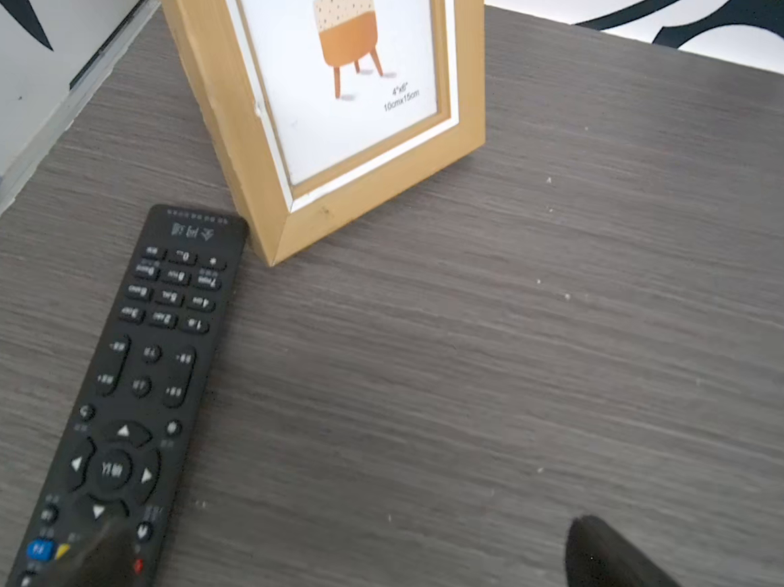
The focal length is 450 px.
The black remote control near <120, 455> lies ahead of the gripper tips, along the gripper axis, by 2.2 inches.
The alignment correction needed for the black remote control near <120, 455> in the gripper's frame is 3.1 inches left and 1.3 inches down.
